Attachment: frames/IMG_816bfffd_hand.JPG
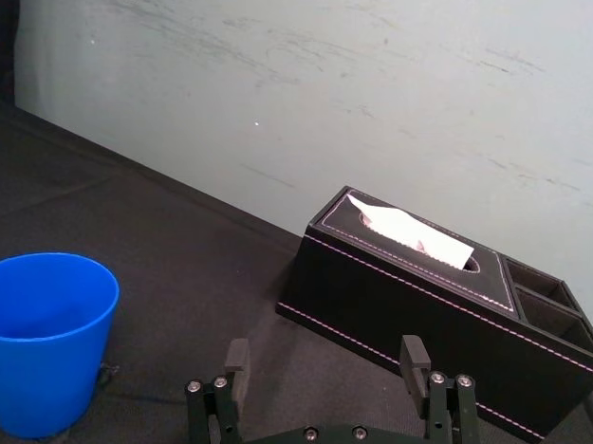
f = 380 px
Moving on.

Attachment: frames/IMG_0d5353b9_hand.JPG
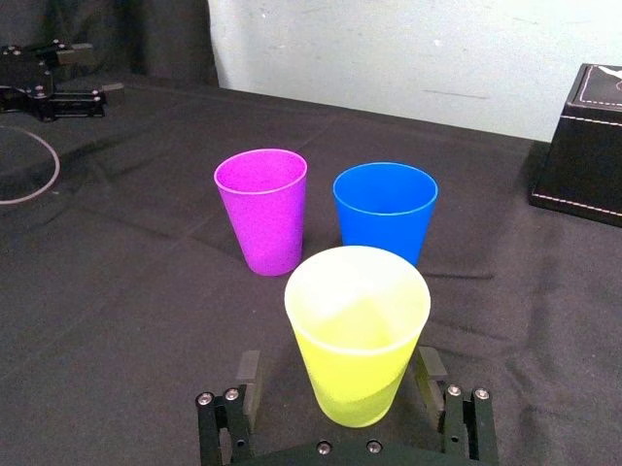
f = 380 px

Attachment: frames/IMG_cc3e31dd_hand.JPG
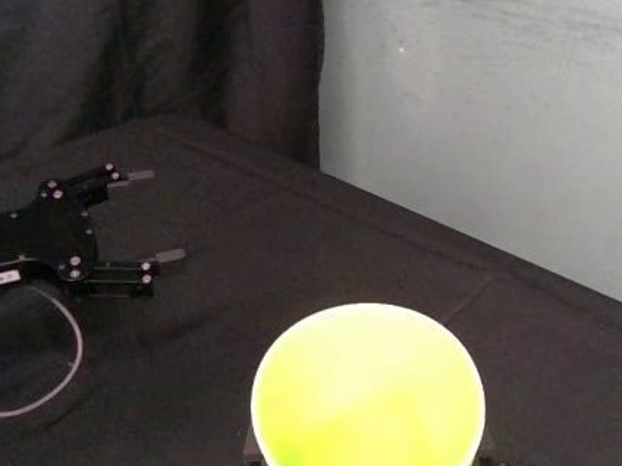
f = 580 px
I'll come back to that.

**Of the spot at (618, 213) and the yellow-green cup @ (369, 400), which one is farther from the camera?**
The spot at (618, 213).

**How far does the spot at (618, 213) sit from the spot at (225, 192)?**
About 49.2 cm.

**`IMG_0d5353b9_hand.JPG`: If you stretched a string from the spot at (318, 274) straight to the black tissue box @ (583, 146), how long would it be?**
About 26.0 cm.

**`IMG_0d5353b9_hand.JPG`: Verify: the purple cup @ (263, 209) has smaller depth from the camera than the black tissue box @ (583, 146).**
Yes.

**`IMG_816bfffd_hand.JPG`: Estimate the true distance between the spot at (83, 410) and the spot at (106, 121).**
About 78.0 cm.

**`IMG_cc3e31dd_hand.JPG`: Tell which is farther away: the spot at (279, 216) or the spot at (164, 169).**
The spot at (164, 169).

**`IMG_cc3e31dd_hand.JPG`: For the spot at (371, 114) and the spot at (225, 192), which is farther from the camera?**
The spot at (371, 114).

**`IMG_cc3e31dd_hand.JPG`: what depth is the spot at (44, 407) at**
About 41.4 cm.

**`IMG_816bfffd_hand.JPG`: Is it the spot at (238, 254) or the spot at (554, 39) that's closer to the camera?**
The spot at (238, 254).

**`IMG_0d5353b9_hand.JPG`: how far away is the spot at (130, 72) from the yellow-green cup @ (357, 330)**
About 87.7 cm.

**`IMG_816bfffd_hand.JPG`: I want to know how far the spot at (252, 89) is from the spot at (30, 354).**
About 62.7 cm.

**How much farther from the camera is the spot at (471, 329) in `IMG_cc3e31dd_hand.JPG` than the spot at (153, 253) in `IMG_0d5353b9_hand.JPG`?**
13.3 cm.

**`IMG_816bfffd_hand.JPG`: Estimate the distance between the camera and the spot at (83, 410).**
About 20.9 cm.

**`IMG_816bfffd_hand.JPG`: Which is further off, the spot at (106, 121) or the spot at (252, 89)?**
The spot at (106, 121).

